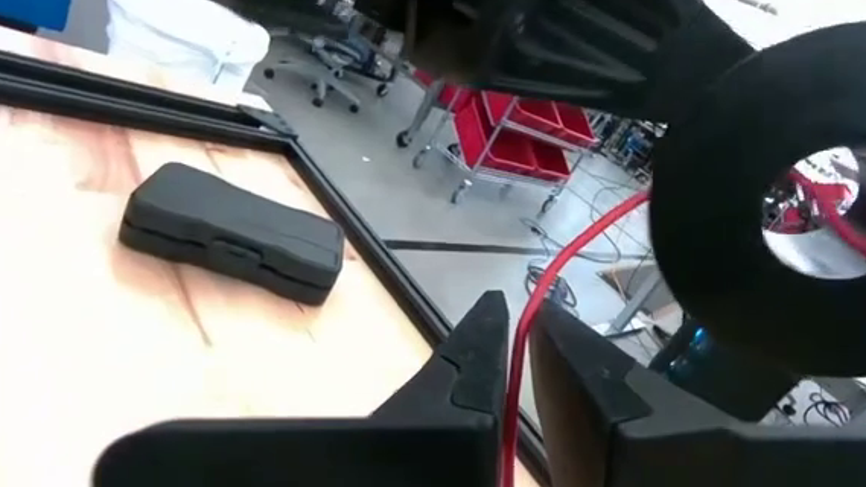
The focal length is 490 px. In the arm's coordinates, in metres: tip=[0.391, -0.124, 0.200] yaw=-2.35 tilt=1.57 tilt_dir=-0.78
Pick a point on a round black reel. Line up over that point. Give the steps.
Round black reel: at (851, 85)
Going straight down, the gripper lands: below the image
Gap right in the image ~ 0.028 m
Gap up in the image ~ -0.008 m (measured parallel to the ground, though from here the point appears above the landing spot)
Image right, in the arm's axes = (cos(yaw), sin(yaw)) = (cos(-2.35), sin(-2.35)) = (-0.703, -0.711)
Image up, in the arm's axes = (-sin(yaw), cos(yaw)) = (0.711, -0.703)
Move = gap right * image right + gap up * image up = 0.028 * (-0.703, -0.711) + (-0.008) * (0.711, -0.703) = (-0.025, -0.014) m
Goal = tip + move = (0.391, -0.124) + (-0.025, -0.014) = (0.366, -0.138) m
Distance to move = sqrt((-0.025)**2 + (-0.014)**2) = 0.029 m
Lined up before moving (within 0.02 m)? 0.029 >= 0.02, so no
